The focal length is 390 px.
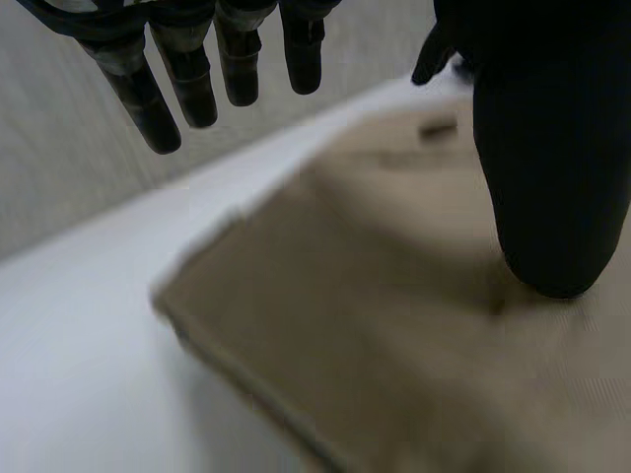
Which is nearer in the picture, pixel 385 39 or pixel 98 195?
pixel 98 195

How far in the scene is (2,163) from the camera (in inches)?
18.77

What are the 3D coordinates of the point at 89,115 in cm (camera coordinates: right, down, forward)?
(-30.6, -16.7, 51.6)

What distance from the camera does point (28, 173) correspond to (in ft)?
1.621

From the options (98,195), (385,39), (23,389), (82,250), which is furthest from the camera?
(385,39)

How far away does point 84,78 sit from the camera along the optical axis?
19.84 inches

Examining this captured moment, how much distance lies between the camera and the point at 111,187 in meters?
0.553

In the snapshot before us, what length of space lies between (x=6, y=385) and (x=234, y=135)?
1.495 ft

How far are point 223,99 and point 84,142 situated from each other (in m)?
0.210

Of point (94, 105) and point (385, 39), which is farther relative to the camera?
point (385, 39)

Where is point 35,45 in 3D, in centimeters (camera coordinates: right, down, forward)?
(-34.3, -23.7, 46.9)

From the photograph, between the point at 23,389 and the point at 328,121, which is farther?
the point at 328,121

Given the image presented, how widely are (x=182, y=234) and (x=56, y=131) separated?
0.241 m

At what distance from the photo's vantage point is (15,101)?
47.1 cm

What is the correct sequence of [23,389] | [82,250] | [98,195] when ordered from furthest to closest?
[98,195]
[82,250]
[23,389]

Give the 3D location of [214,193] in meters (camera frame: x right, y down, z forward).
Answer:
(-0.133, -0.060, 0.505)

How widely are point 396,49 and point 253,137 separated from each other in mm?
367

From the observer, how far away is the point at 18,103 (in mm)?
472

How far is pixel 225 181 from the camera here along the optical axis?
532 mm

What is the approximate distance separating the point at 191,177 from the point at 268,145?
13.3 cm

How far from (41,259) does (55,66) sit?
24.4cm

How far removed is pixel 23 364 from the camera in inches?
12.29

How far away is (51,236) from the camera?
1.720 feet
